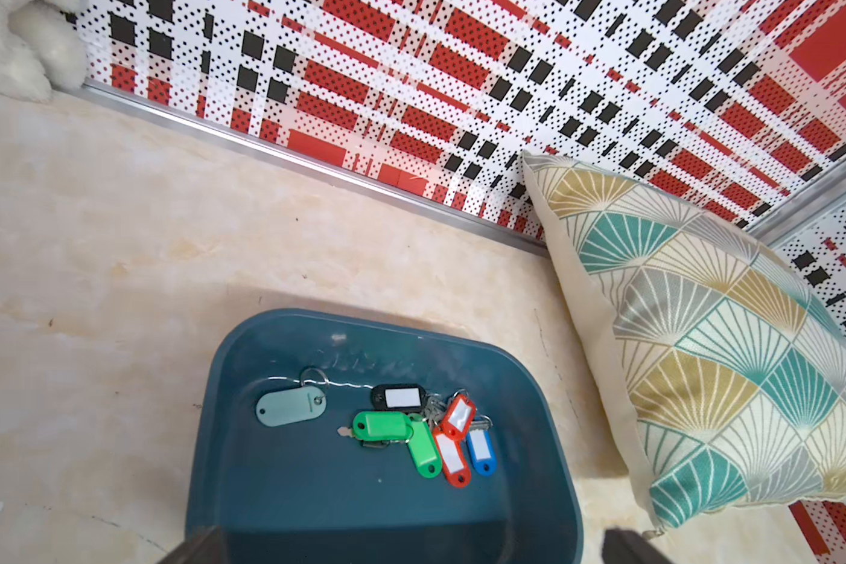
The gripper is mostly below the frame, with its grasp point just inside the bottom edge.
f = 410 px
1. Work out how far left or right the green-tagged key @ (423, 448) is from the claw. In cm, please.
1.0 to the right
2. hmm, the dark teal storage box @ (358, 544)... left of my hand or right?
left
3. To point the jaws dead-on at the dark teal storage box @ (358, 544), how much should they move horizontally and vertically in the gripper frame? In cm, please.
3.4 to the left; 15.5 down
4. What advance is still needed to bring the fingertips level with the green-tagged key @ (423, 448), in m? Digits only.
0.184
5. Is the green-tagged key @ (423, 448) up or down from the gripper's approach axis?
down
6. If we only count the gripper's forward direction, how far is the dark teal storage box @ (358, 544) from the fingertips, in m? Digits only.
0.115
